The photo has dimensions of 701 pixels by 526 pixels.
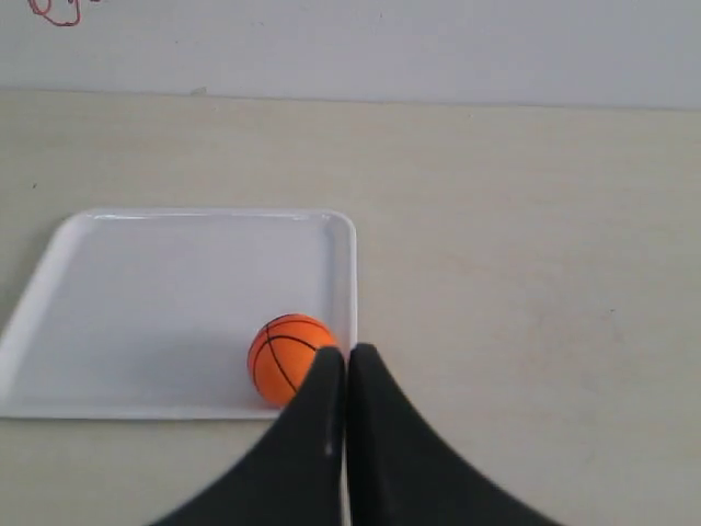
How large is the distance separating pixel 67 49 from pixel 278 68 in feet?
0.781

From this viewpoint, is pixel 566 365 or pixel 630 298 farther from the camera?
pixel 630 298

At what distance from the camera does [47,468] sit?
34.7 cm

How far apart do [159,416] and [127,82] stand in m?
0.429

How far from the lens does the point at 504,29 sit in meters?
0.563

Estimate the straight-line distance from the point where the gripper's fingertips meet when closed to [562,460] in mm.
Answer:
287

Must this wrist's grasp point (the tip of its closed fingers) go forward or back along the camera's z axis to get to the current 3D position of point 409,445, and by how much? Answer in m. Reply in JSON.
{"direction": "back", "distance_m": 0.042}

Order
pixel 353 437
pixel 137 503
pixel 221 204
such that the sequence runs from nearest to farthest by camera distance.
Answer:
pixel 353 437 → pixel 137 503 → pixel 221 204

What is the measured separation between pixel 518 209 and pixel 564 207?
44 millimetres

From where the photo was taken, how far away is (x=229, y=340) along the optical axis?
409mm

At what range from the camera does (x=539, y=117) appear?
0.613 metres

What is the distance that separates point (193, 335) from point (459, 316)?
8.11 inches

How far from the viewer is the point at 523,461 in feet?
1.140

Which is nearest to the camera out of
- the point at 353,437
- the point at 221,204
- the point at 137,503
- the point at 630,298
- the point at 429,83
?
the point at 353,437

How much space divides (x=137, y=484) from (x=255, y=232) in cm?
22.2

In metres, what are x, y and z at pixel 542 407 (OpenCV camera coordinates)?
(0.133, 0.114, 0.372)

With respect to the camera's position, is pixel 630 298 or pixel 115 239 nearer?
pixel 630 298

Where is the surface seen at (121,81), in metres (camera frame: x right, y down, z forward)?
(-0.267, -0.186, 0.638)

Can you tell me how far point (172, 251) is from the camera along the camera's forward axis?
0.471 metres

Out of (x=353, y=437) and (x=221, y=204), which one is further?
(x=221, y=204)

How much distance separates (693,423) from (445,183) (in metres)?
0.282

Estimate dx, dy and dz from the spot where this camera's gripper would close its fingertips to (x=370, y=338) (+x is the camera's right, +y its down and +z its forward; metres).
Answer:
(0.017, 0.043, 0.291)

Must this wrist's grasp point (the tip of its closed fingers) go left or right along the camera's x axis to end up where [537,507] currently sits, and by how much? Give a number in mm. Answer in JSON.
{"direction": "right", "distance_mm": 114}

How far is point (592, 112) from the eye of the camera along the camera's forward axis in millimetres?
619

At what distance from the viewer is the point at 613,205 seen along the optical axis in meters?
0.511

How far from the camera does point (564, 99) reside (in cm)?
61.9

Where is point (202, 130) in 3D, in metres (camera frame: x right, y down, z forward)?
(-0.162, -0.121, 0.597)
